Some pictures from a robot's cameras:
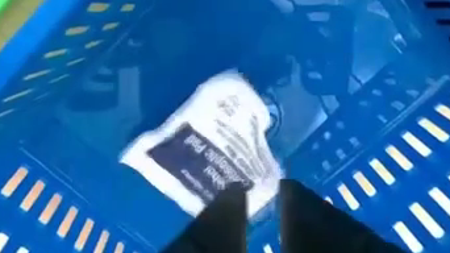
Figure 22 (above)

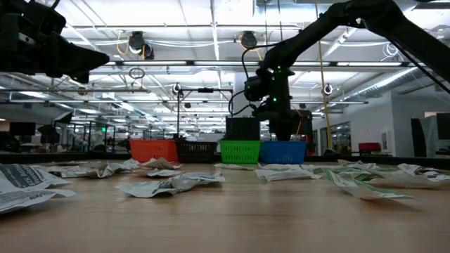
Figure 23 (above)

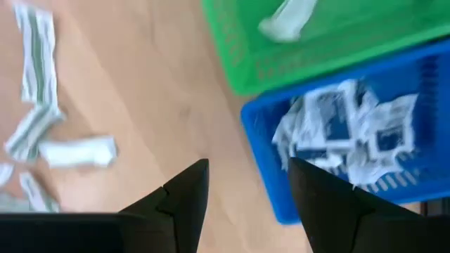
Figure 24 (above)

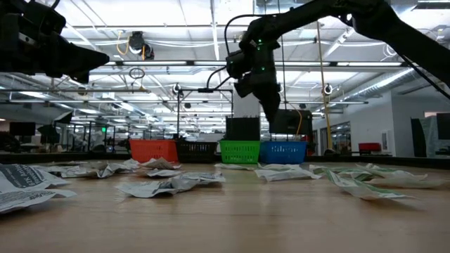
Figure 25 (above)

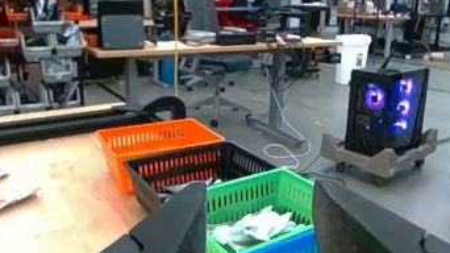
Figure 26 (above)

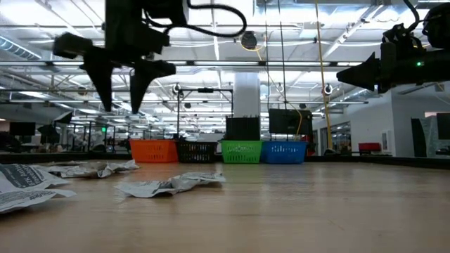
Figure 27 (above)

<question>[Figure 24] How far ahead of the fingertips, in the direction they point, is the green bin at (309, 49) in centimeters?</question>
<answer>Roughly 8 cm.</answer>
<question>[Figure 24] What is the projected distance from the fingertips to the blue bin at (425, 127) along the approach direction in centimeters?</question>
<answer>Roughly 9 cm.</answer>
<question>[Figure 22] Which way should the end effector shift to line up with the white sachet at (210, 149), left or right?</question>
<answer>Left.</answer>
